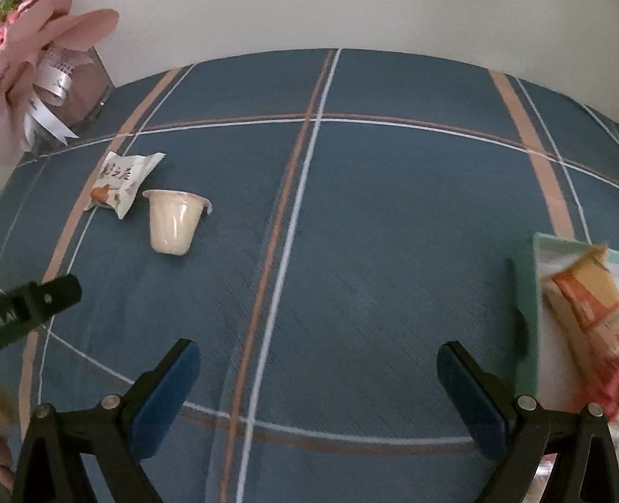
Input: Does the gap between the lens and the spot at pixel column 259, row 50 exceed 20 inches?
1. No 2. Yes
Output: 1
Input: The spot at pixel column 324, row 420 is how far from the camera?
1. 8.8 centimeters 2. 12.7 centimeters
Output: 2
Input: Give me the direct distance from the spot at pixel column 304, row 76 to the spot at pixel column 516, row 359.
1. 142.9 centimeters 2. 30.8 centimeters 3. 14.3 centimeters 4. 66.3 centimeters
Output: 2
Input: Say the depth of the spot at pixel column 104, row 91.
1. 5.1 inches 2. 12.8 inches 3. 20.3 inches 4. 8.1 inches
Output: 2
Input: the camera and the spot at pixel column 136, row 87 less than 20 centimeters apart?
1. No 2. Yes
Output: 1
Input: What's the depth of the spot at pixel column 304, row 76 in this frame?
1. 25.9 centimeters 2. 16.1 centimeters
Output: 1
